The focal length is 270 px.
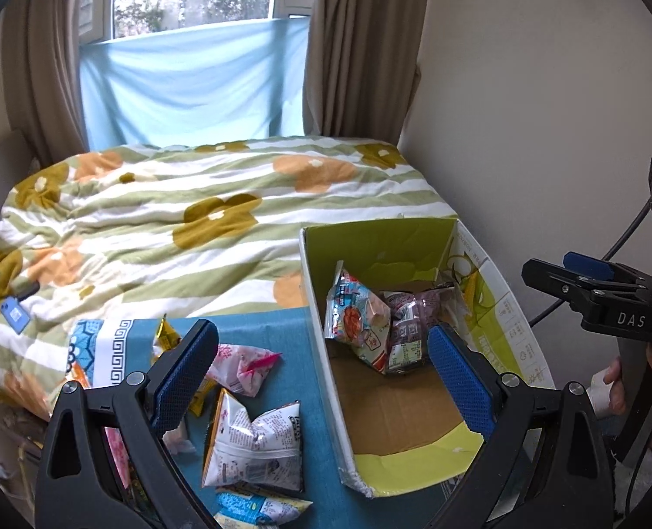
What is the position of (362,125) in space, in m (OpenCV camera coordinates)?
(0.183, -0.685, 1.191)

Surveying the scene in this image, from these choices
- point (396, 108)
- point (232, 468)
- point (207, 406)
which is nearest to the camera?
point (232, 468)

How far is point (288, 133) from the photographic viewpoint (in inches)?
50.48

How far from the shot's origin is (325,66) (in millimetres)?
882

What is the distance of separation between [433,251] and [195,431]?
43.9 centimetres

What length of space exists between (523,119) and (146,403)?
3.024 feet

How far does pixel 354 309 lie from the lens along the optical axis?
319mm

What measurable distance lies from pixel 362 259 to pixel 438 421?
0.259 m

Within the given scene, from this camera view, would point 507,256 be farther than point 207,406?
Yes

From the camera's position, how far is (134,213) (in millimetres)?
715

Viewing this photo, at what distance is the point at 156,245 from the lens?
0.670 meters

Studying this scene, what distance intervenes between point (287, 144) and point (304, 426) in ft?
3.617

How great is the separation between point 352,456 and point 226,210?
0.755 meters

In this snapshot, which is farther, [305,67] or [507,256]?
[305,67]

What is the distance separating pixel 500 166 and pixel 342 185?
558 mm

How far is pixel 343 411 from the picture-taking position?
0.990ft

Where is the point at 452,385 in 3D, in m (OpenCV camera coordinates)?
(0.053, 0.051, 0.095)

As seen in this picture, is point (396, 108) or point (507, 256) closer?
point (507, 256)

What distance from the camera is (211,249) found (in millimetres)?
667

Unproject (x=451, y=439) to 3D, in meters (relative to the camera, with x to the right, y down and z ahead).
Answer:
(0.163, 0.231, 0.266)

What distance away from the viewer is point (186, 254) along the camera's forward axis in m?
0.657

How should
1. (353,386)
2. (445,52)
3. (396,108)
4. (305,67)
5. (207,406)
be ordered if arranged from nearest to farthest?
(207,406), (353,386), (445,52), (305,67), (396,108)

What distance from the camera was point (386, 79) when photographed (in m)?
0.964
